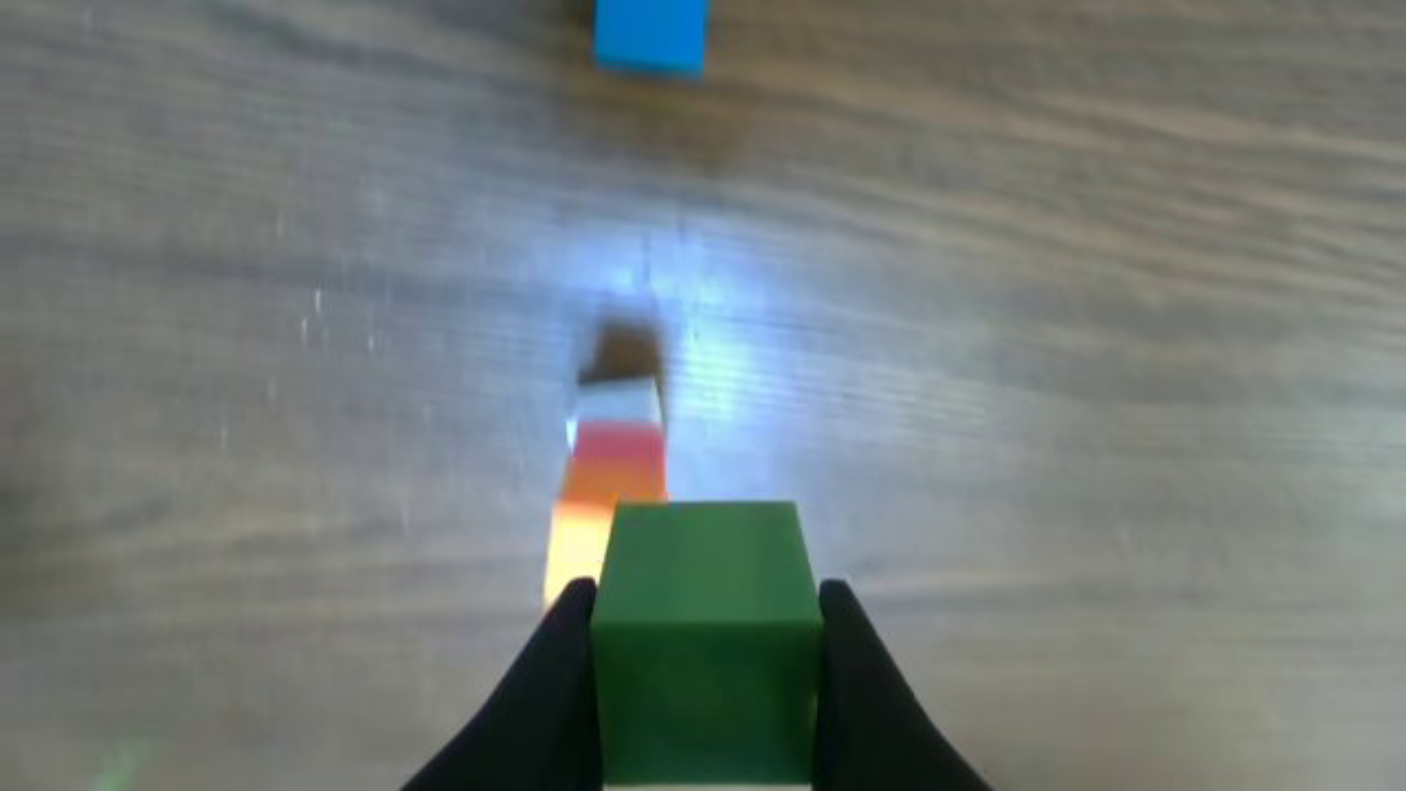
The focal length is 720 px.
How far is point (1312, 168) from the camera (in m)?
0.217
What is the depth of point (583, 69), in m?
0.195
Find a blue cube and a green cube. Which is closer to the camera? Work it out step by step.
Blue cube: pixel (651, 36), depth: about 16.8 cm
Green cube: pixel (706, 622), depth: about 8.1 cm
Comparison: 8.1 < 16.8
Closer: green cube
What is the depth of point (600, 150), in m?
0.203
